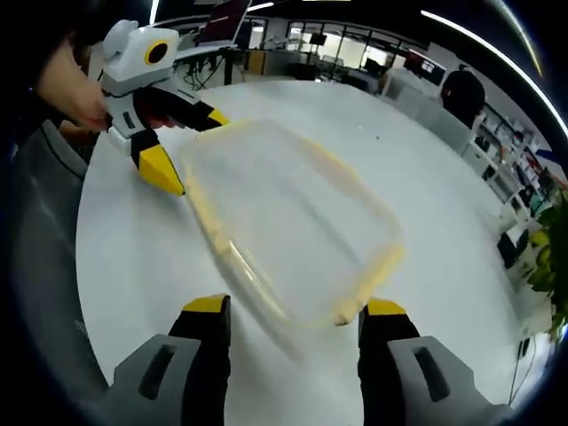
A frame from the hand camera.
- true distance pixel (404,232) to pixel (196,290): 24 cm
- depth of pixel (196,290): 13 cm
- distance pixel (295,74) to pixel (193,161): 538 cm
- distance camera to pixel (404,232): 21 cm
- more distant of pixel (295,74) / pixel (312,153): pixel (295,74)
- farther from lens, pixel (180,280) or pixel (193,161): pixel (193,161)
